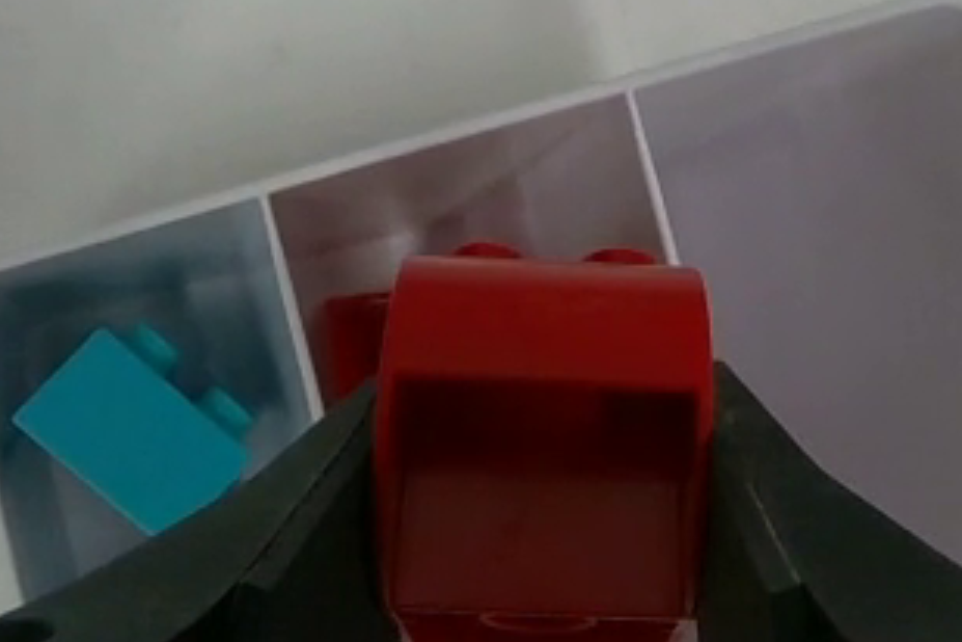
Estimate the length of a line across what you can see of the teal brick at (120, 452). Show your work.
Real size ≈ 2.0 cm
Edge pixels: (89, 488), (177, 388)
Size in pixels = √((177 − 89)² + (488 − 388)²) = 133 px
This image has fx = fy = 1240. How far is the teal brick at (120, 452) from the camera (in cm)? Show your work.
Depth = focal length × real size ÷ size in pixels = 1240 × 2.0 ÷ 133 = 18.6 cm
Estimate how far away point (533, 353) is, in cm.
11.9
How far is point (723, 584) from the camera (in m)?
0.104
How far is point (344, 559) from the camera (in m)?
0.103
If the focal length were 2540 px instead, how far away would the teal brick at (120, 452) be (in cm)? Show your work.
Depth = focal length × real size ÷ size in pixels = 2540 × 2.0 ÷ 133 = 38.2 cm
